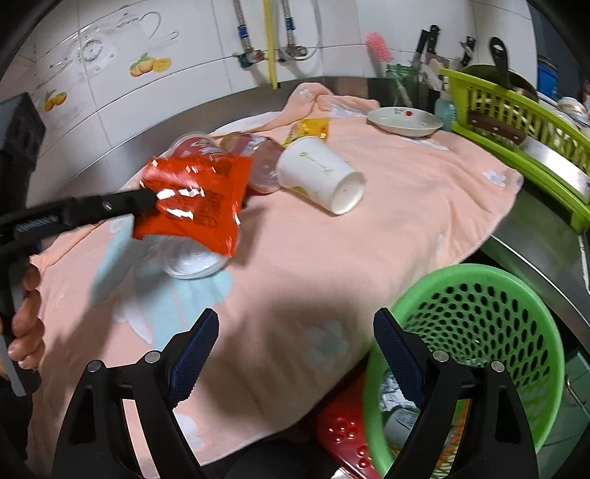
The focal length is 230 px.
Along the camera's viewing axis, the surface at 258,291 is 189 millimetres out.
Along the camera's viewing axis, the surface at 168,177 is 146 millimetres out.
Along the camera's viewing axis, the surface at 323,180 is 215 millimetres out.
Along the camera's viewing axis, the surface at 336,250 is 209 millimetres out.
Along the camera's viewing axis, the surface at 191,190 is 153 millimetres out.
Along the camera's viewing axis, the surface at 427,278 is 210 millimetres out.
